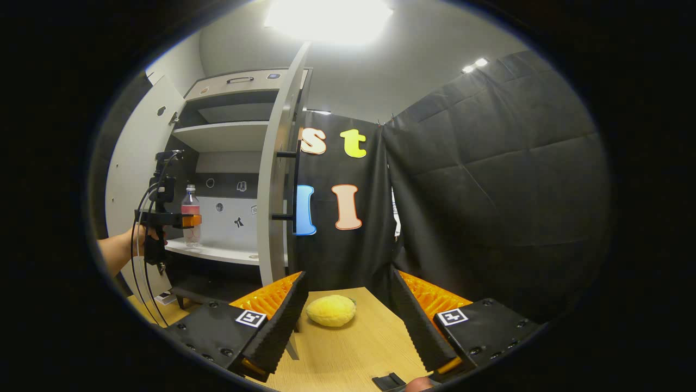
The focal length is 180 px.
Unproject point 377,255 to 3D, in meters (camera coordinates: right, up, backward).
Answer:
(0.183, -0.398, -1.042)

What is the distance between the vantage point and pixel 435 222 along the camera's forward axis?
80.6 cm

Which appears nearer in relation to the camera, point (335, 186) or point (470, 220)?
point (470, 220)

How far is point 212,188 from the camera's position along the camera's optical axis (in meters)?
0.611

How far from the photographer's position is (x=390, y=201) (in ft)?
3.721

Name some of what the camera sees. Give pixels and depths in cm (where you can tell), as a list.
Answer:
- wooden worktop (348, 349)
- open cabinet (228, 130): 43.6 cm
- bottle (190, 209)

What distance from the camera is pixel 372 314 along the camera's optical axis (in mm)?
548

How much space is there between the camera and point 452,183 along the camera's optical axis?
71.3 centimetres

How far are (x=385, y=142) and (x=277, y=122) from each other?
118.1cm

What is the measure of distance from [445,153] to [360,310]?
3.001 feet

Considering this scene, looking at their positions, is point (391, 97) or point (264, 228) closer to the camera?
point (264, 228)

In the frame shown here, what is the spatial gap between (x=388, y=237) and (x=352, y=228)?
25.6 cm

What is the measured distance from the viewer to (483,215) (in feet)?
1.828

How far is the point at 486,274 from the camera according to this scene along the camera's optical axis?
49.0cm

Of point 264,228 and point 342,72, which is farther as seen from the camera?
point 342,72

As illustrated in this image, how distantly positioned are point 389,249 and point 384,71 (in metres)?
2.030

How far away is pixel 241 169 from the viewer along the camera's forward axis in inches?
26.21

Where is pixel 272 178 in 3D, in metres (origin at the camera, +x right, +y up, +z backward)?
(-0.103, 0.033, -0.221)
